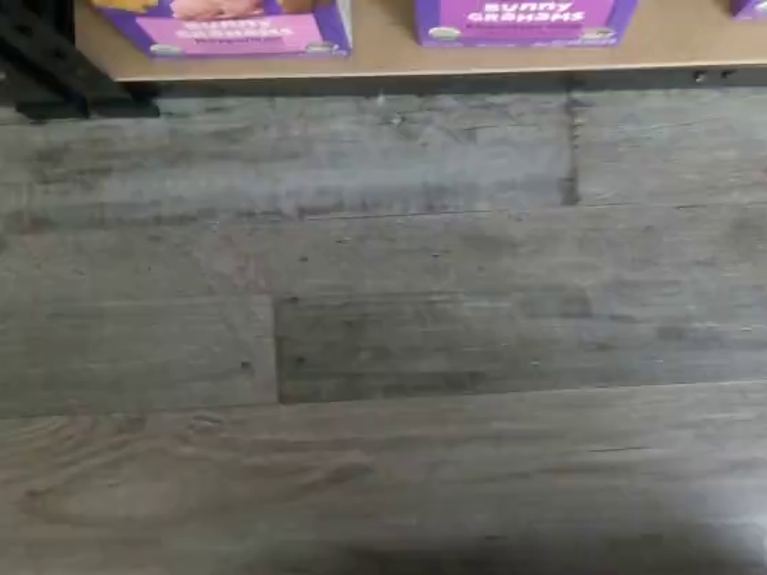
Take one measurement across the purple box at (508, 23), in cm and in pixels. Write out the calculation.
Real span ≈ 13.5 cm
Endpoints: (418, 23), (628, 23)
Apparent span = 628 - 418 = 210 px
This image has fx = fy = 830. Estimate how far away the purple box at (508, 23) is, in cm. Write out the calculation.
Distance = focal length × real span / apparent span = 830 × 13.5 / 210 = 53.4 cm
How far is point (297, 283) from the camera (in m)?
0.647
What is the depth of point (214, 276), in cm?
64.8
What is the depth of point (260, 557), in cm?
64.1
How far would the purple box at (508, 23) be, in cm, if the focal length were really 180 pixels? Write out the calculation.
Distance = focal length × real span / apparent span = 180 × 13.5 / 210 = 11.6 cm
